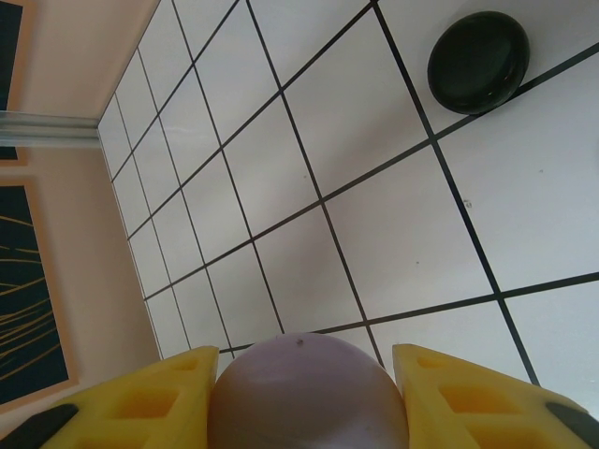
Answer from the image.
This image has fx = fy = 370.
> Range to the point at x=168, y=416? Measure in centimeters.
6.2
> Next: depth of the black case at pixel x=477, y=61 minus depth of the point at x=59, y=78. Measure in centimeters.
-35.1
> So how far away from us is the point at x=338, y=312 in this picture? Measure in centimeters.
29.9
